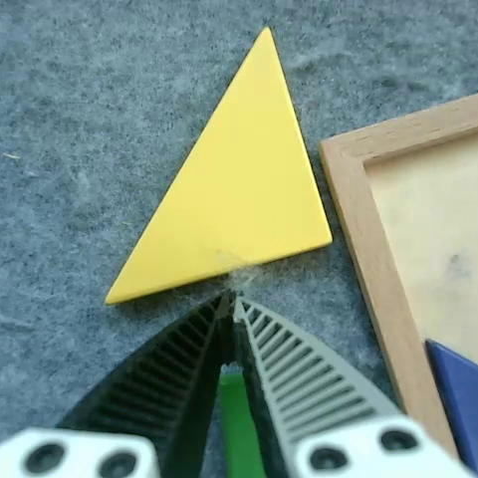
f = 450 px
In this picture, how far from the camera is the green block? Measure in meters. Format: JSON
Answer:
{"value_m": 0.12}
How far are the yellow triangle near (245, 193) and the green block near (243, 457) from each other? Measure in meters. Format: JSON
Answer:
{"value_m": 0.07}
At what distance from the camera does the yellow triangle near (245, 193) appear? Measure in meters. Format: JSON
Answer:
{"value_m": 0.13}
